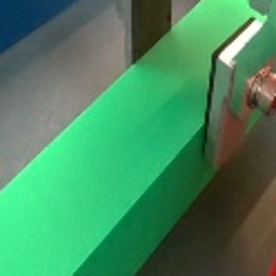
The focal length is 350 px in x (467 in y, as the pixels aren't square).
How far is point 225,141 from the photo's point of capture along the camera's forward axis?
5.56 inches

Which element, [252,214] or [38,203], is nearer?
[38,203]

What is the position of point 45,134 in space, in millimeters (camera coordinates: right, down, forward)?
(-48, -1, 185)

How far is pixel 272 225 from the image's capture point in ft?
0.47

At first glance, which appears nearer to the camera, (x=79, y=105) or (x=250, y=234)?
(x=250, y=234)

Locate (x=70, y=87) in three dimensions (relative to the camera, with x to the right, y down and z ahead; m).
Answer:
(-0.038, -0.021, 0.200)

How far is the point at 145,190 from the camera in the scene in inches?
5.12

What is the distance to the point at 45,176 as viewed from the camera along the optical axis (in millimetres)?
133

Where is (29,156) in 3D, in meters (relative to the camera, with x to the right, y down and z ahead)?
(-0.054, 0.007, 0.179)

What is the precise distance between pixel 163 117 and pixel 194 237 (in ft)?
0.13

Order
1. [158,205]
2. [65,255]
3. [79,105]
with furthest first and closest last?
[79,105] > [158,205] > [65,255]

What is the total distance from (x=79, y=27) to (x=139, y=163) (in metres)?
0.11

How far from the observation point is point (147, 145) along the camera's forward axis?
139 mm

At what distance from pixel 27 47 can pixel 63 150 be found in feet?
0.34

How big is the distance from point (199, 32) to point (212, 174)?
0.172ft

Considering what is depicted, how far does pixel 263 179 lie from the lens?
6.15 inches

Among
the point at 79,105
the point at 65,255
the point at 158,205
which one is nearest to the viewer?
the point at 65,255

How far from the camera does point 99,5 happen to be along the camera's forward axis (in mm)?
235

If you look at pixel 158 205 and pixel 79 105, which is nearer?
pixel 158 205

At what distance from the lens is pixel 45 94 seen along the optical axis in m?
0.20

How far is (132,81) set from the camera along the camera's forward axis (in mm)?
156

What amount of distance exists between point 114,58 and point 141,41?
4.6 cm
